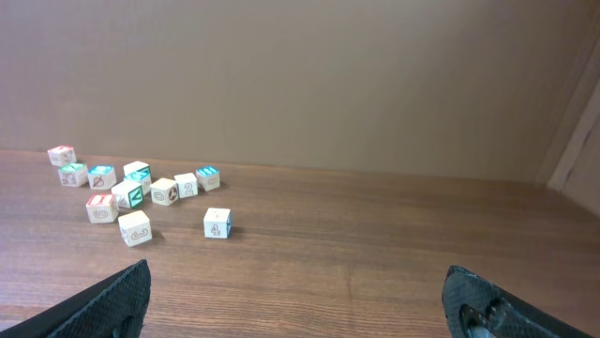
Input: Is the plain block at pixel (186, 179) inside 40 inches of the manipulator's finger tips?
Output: Yes
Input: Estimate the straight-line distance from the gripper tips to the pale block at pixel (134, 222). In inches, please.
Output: 14.0 inches
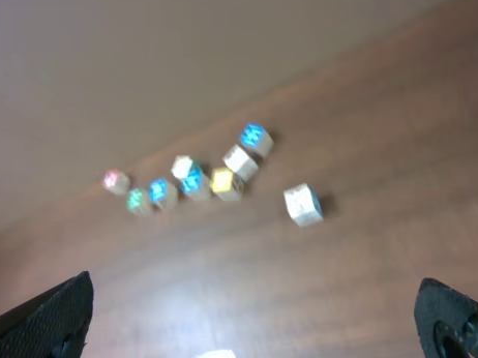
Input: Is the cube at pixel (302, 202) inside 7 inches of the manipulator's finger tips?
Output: No
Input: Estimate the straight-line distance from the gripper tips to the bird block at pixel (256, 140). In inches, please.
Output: 15.3 inches
